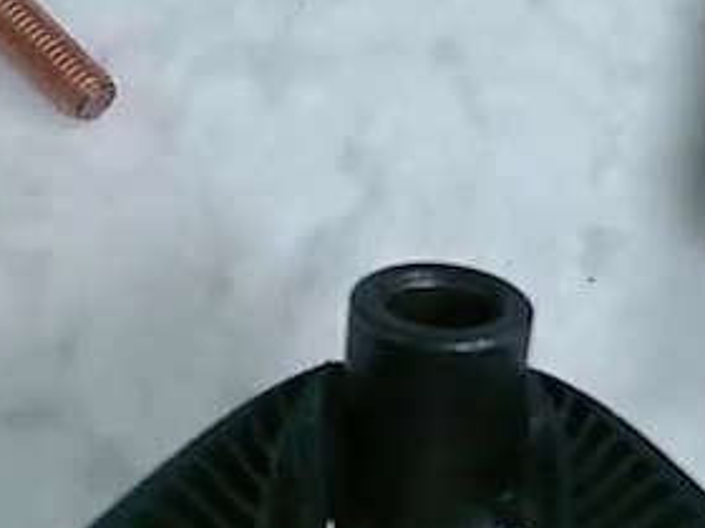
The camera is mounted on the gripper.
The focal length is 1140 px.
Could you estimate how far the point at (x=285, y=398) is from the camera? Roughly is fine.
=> 0.13 metres
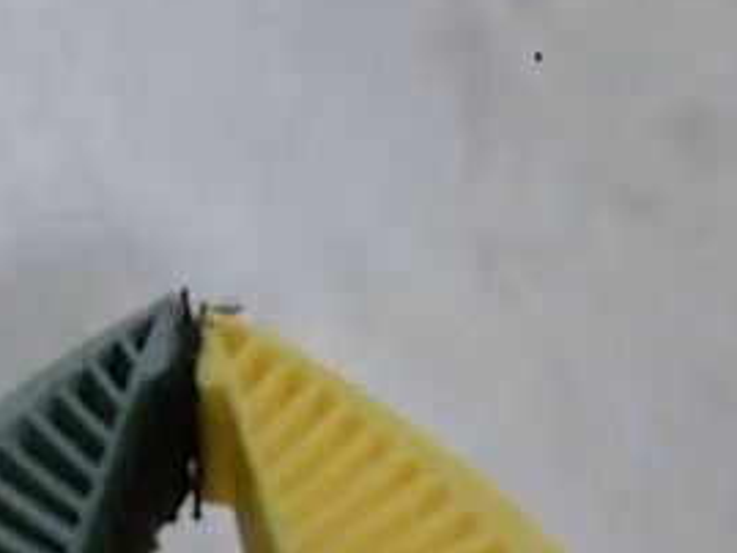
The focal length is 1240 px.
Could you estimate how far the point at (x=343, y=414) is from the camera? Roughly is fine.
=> 0.11 metres
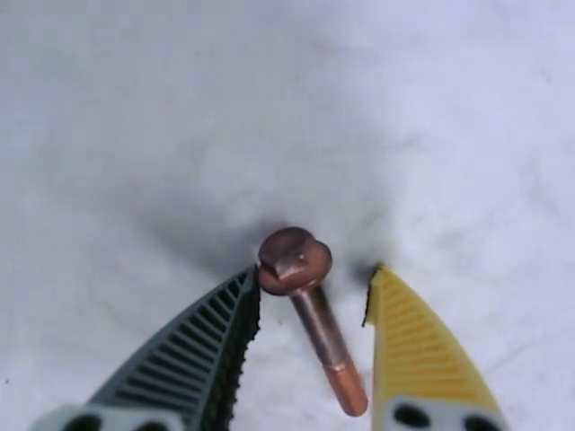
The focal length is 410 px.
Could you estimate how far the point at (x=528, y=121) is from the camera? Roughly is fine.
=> 0.10 metres
